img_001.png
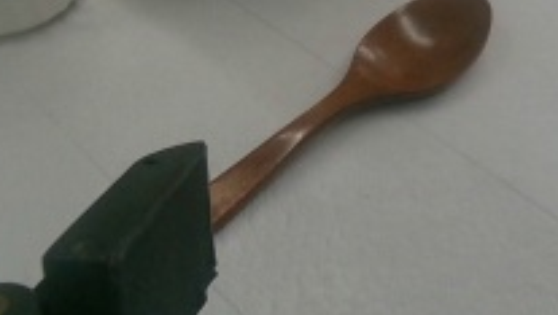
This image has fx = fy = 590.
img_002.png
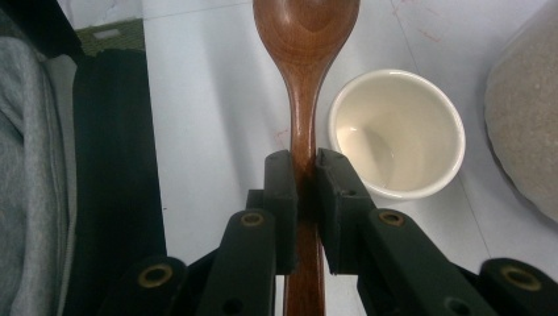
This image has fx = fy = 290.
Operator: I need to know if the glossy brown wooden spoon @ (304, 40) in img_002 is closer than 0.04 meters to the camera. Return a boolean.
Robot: false
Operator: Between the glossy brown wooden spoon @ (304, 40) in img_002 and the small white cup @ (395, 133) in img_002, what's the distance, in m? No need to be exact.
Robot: 0.11 meters
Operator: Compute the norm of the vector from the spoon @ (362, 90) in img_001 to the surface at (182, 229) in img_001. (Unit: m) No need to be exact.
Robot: 0.13 meters
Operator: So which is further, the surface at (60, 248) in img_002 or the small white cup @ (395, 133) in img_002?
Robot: the surface at (60, 248) in img_002
